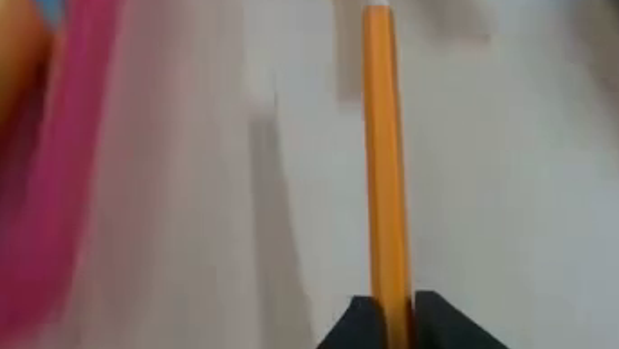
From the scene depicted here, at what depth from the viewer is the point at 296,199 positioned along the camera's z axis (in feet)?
0.56

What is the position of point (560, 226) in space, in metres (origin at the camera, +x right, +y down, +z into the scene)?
(0.075, 0.016, 0.170)

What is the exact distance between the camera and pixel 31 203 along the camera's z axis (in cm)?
16.3

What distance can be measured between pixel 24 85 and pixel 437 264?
134mm

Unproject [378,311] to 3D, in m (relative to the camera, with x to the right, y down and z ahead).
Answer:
(0.011, 0.023, 0.095)

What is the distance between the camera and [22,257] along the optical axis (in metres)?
0.15

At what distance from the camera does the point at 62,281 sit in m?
0.15

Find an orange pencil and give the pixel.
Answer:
[383, 143]

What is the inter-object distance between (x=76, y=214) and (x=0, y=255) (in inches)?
0.84

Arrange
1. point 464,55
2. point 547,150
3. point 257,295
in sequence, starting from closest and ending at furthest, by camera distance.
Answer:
point 257,295 < point 547,150 < point 464,55

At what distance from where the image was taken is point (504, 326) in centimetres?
15.2

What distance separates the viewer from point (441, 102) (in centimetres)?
19.6

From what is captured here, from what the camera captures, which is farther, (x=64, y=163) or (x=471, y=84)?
(x=471, y=84)

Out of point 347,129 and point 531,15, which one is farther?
point 531,15

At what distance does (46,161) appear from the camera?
0.561 ft

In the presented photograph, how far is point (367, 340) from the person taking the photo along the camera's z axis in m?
0.08

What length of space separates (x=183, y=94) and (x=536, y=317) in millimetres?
127

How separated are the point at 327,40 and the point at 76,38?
0.08m
